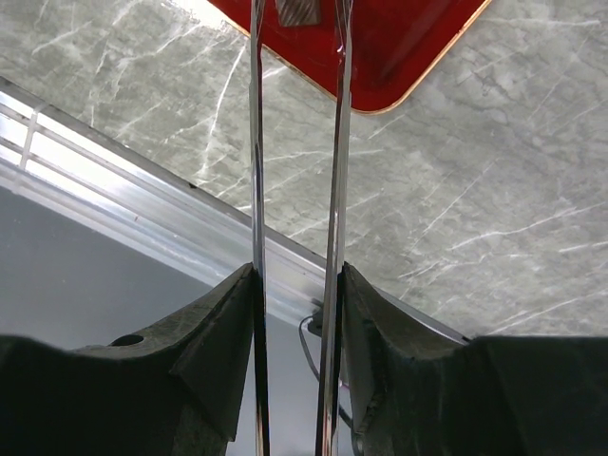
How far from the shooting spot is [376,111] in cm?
25.1

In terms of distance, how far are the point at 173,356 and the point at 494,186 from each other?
0.305 m

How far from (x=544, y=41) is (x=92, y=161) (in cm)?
34.5

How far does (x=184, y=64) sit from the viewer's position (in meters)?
0.258

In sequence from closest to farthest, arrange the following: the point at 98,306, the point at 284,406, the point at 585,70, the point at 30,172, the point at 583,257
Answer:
1. the point at 585,70
2. the point at 30,172
3. the point at 583,257
4. the point at 98,306
5. the point at 284,406

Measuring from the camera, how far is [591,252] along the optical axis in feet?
1.140

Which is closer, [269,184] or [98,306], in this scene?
[269,184]

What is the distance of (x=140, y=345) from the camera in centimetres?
7.1

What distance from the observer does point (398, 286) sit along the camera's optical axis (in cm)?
38.2

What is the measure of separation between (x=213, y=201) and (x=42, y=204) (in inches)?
6.11

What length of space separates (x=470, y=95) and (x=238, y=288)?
0.756ft

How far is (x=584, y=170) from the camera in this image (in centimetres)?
29.7

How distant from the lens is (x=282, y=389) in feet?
1.652

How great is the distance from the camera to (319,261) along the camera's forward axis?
36.5 centimetres

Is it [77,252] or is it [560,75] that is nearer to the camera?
[560,75]

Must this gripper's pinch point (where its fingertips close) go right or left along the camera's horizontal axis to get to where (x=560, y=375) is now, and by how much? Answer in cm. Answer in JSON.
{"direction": "right", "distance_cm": 2.7}

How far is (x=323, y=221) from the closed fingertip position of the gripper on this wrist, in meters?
0.189

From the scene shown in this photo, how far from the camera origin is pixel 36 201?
33.0 cm

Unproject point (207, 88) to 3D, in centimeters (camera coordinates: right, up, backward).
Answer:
(-7.4, 9.9, -26.8)

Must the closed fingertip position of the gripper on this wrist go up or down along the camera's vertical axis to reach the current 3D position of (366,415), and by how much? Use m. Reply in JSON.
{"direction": "down", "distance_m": 0.022}

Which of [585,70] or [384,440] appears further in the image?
[585,70]

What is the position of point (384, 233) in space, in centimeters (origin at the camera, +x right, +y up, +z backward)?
(6.7, -0.7, -34.1)

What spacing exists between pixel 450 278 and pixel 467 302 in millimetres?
44

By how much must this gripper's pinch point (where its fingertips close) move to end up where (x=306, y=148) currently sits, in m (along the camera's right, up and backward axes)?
(0.002, 0.079, -0.144)

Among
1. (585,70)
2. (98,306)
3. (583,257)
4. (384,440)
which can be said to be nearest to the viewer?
(384,440)

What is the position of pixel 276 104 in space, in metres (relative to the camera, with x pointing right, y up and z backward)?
(-0.025, 0.089, -0.273)

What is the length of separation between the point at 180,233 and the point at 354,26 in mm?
229
